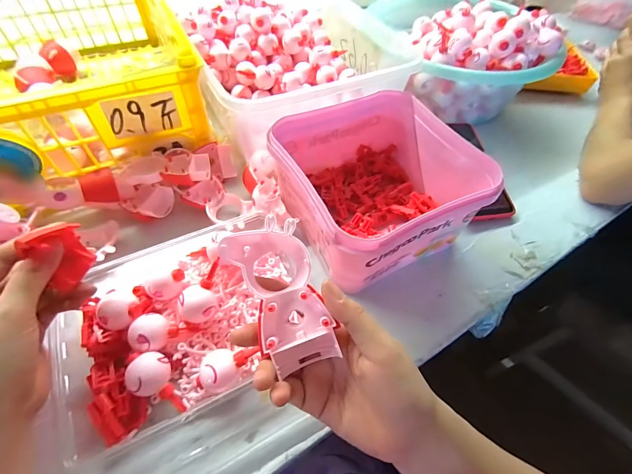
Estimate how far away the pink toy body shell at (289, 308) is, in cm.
22.3
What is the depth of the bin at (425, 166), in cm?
37.8
